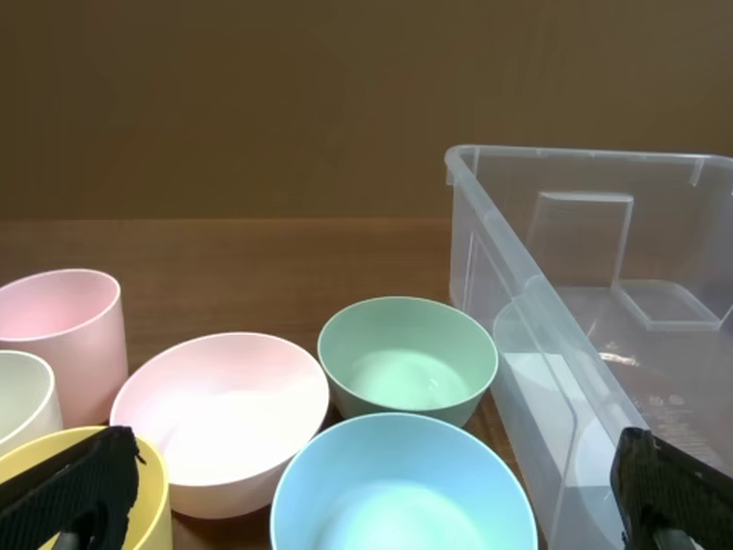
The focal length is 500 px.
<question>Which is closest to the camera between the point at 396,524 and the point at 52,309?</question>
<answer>point at 396,524</answer>
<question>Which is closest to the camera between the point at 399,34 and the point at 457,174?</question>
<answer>point at 457,174</answer>
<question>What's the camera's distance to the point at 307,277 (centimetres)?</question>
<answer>49.3</answer>
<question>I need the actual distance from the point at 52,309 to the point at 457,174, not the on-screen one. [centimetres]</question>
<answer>29.3</answer>
